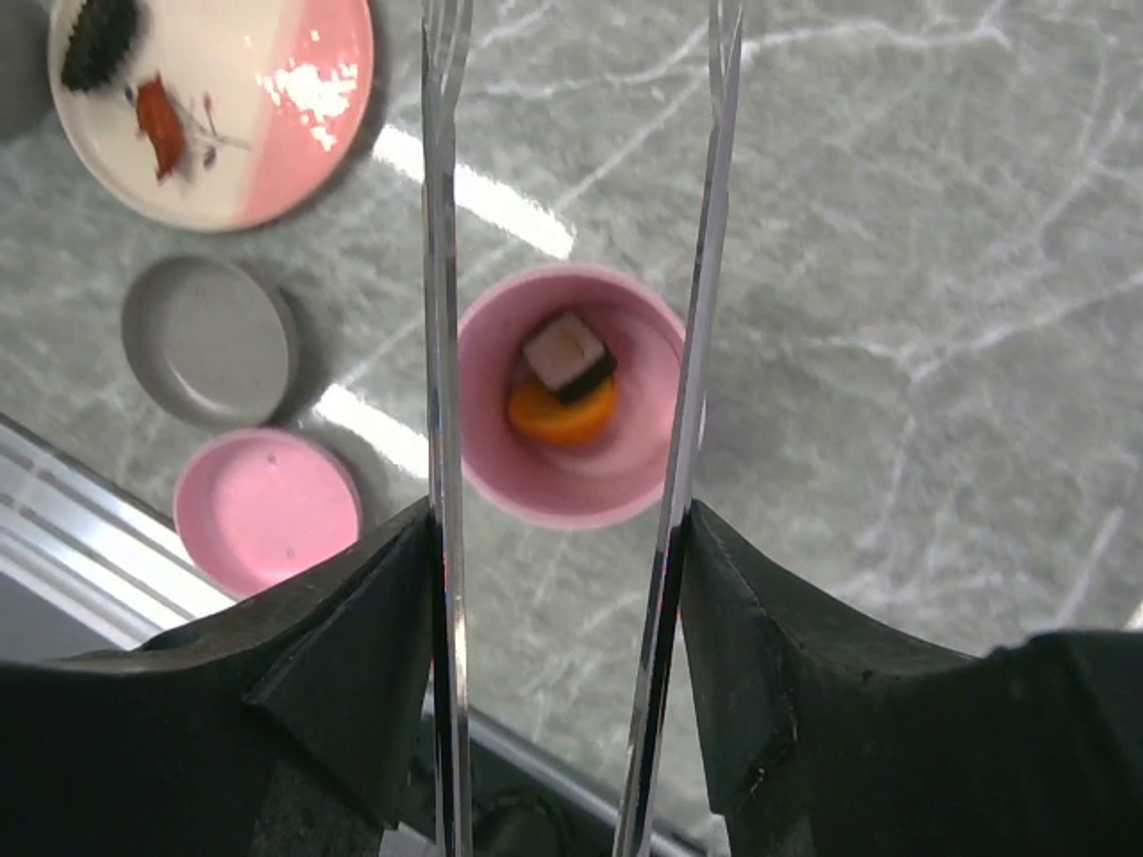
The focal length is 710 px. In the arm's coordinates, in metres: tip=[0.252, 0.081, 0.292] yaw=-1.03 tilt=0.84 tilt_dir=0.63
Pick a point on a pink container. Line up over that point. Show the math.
Pink container: pixel (554, 500)
Spot straight below the gripper: (626, 435)
Error right in the picture: about -0.026 m
Error up in the picture: about -0.022 m
Picture right, in the arm's axes = (cos(yaw), sin(yaw)) = (cos(-1.03), sin(-1.03)) = (0.515, -0.857)
Picture up, in the arm's axes = (-sin(yaw), cos(yaw)) = (0.857, 0.515)
Move = error right * picture right + error up * picture up = -0.026 * (0.515, -0.857) + (-0.022) * (0.857, 0.515) = (-0.032, 0.011) m
Goal = tip + move = (0.252, 0.081) + (-0.032, 0.011) = (0.220, 0.092) m
Distance to move = sqrt((-0.032)^2 + 0.011^2) = 0.034 m
Lined up before moving (within 0.02 m)? 0.034 >= 0.02, so no
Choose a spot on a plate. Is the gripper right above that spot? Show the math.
Plate: pixel (268, 79)
Spot straight below the gripper: (626, 435)
Error right in the picture: about -0.220 m
Error up in the picture: about 0.220 m
Picture right, in the arm's axes = (cos(yaw), sin(yaw)) = (cos(-1.03), sin(-1.03)) = (0.515, -0.857)
Picture up, in the arm's axes = (-sin(yaw), cos(yaw)) = (0.857, 0.515)
Move = error right * picture right + error up * picture up = -0.220 * (0.515, -0.857) + 0.220 * (0.857, 0.515) = (0.075, 0.302) m
Goal = tip + move = (0.252, 0.081) + (0.075, 0.302) = (0.327, 0.383) m
Distance to move = sqrt(0.075^2 + 0.302^2) = 0.311 m
Lined up (within 0.02 m)? 0.311 >= 0.02, so no
